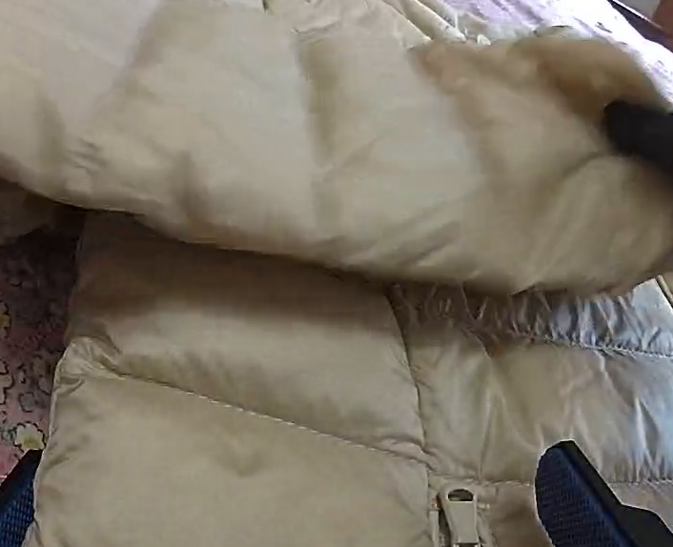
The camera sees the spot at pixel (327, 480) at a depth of 0.10 m.
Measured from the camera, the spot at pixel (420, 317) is 0.15 m away.
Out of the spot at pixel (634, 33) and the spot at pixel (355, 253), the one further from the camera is the spot at pixel (634, 33).
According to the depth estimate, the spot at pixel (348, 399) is 0.12 m from the camera.
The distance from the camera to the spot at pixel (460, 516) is 0.11 m.
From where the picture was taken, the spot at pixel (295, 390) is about 0.11 m away.
